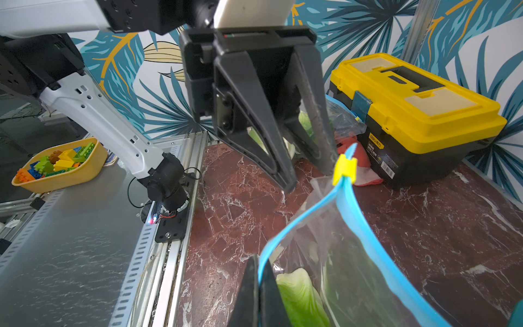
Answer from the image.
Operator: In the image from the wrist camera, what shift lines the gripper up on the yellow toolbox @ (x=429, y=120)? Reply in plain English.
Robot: To face the yellow toolbox @ (x=429, y=120) head-on, the hand should translate 30.4 centimetres right and 0.2 centimetres up.
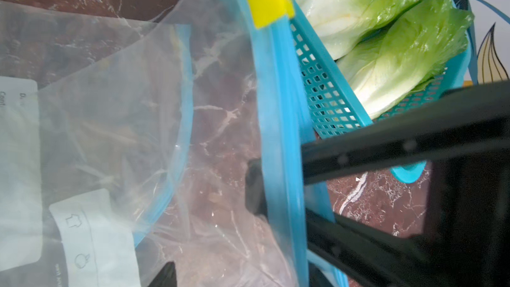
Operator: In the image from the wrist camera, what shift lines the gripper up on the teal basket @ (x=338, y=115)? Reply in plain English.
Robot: To face the teal basket head-on, the hand should translate 10.7 centimetres right and 1.6 centimetres up.
